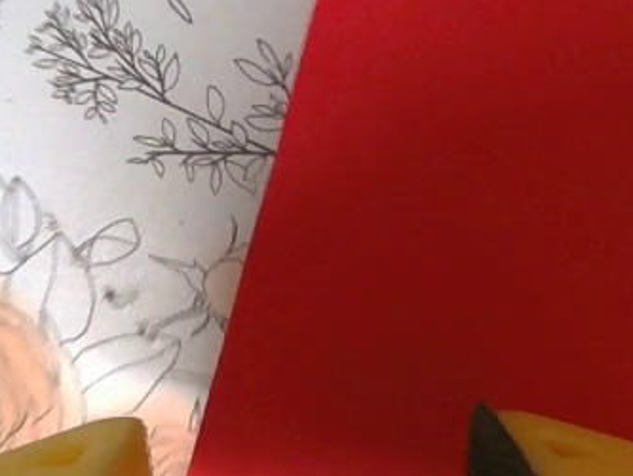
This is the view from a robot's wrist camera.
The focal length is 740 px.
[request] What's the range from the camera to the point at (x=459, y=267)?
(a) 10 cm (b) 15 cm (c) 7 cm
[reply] (a) 10 cm
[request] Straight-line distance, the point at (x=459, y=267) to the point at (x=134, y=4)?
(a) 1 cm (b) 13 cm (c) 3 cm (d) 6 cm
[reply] (d) 6 cm
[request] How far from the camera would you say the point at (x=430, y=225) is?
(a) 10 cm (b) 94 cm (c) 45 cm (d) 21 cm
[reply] (a) 10 cm
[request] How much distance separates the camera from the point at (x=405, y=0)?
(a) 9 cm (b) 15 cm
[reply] (a) 9 cm
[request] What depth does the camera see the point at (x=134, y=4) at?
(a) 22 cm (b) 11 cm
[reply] (b) 11 cm
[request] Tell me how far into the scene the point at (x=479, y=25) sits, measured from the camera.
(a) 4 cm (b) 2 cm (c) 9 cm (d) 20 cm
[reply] (c) 9 cm
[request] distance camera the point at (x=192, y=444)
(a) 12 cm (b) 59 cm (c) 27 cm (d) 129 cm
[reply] (a) 12 cm
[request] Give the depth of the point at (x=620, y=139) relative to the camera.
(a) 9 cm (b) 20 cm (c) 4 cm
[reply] (a) 9 cm
